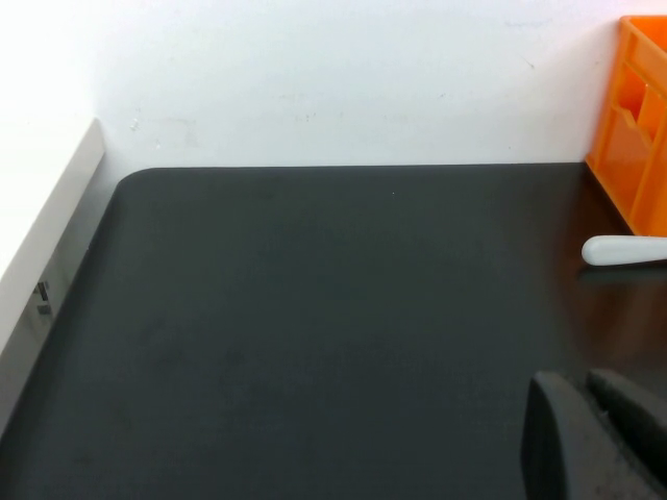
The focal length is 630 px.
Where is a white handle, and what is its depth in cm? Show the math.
Location: (602, 250)
Edges: (624, 235), (624, 264)
Apparent size = 264 - 235 = 29 px
Real size ≈ 2.0 cm
Distance = focal length * real size / apparent size = 630 * 2.0 / 29 = 43.4 cm
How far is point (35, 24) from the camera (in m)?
0.501
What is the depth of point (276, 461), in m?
0.330
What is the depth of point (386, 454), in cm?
33.2
